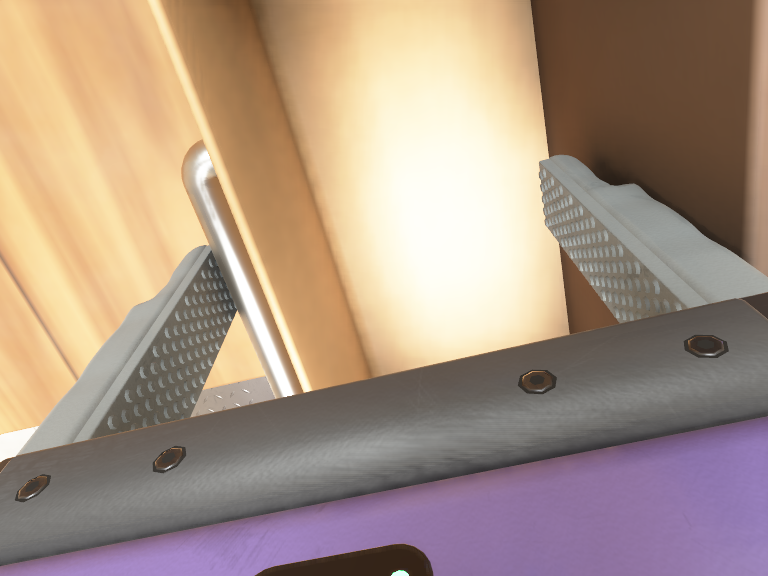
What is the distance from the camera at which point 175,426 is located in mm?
80

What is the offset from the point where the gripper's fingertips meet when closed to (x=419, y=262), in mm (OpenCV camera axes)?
(17, 7, 61)

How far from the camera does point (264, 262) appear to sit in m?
0.142

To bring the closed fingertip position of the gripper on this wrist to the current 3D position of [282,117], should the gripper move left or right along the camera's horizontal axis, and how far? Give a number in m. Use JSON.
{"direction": "left", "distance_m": 0.038}

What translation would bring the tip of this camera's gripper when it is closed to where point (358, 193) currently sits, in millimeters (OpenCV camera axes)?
(-10, -22, 46)

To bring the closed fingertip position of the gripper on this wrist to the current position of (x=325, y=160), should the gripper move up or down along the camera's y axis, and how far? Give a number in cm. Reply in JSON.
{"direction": "up", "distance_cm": 3.5}

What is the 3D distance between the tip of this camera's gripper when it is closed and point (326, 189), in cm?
5.6

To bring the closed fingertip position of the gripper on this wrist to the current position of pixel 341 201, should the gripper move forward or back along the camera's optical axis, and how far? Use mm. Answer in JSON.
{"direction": "forward", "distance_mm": 48}

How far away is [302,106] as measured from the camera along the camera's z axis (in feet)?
0.704

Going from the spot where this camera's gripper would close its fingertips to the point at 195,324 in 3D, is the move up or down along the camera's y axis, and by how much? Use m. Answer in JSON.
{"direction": "down", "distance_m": 0.029}

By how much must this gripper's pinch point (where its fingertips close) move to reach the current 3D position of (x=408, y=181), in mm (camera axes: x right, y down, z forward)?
(11, -27, 44)

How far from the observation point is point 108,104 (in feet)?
0.751

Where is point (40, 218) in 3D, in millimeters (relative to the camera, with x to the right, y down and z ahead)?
(-161, -33, 251)

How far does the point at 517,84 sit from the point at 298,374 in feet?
0.467

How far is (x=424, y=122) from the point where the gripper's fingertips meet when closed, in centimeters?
6.2

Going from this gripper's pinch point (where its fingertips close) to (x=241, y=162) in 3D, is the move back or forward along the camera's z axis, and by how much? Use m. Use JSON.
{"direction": "back", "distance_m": 0.042}

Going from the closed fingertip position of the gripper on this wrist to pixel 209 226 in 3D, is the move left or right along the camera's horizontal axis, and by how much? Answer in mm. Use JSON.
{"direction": "left", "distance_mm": 53}

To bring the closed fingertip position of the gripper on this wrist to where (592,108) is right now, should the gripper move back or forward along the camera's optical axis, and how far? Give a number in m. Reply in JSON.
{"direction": "back", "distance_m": 0.024}

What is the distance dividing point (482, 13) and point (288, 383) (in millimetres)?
155

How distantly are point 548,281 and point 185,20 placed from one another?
7.30 inches
